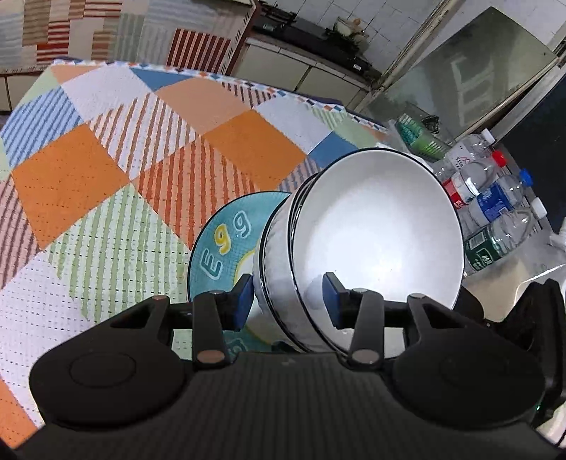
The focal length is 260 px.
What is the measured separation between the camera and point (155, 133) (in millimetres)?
295

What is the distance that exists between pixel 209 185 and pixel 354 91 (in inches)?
50.15

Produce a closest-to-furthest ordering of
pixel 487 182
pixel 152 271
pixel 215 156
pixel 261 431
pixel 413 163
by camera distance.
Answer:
pixel 261 431 < pixel 413 163 < pixel 152 271 < pixel 215 156 < pixel 487 182

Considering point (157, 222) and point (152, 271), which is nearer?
point (152, 271)

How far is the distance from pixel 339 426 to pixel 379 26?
5.886ft

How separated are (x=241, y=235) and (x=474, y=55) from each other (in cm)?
106.9

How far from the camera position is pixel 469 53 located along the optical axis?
67.6 centimetres

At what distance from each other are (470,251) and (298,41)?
114.2 centimetres

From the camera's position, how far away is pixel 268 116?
416 mm

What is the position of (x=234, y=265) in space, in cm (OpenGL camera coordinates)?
(-4.6, -4.3, -23.1)

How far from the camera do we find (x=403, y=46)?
1117mm

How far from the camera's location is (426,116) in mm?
529

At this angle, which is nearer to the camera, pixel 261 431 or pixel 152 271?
pixel 261 431

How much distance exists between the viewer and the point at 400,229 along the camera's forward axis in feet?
0.553

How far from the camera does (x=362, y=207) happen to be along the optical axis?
17.0 centimetres

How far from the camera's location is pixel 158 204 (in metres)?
0.252

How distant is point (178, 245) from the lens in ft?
0.791

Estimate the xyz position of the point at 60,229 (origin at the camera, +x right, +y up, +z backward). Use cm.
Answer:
(-21.8, -1.1, -18.4)

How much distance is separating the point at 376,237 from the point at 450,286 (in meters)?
0.062

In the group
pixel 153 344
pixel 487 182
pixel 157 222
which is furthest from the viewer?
pixel 487 182

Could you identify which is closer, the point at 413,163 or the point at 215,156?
the point at 413,163

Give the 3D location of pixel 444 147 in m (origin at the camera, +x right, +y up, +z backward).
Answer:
(0.330, 0.146, -0.465)

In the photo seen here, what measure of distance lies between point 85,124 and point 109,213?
0.144m
